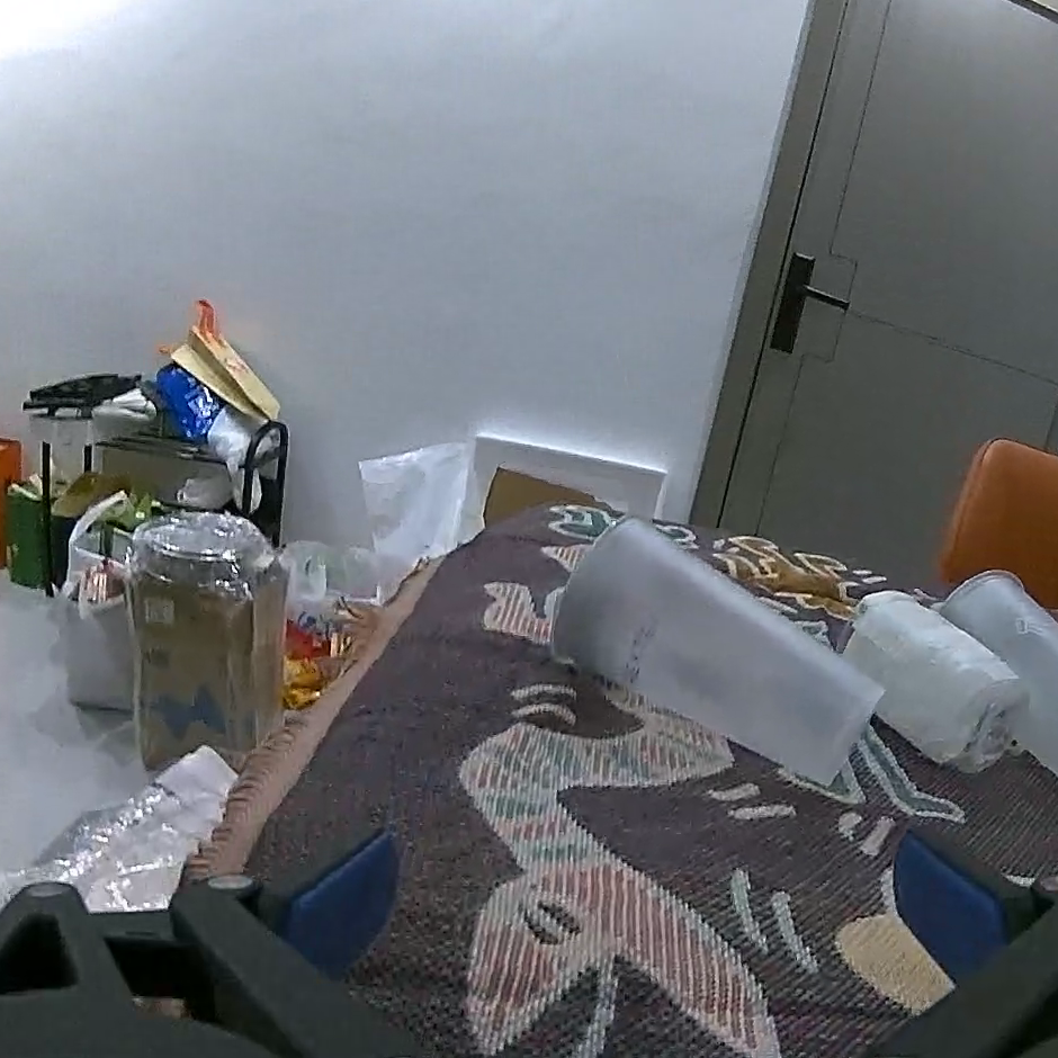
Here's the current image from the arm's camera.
If someone meant to list the white roll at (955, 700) and the cup from left to right but mistakenly went right to left, which would they name first, the white roll or the cup?
Answer: The white roll
Does hugging the left side of the frame give less or more clearance from the white roll than hugging the right side?
Answer: More
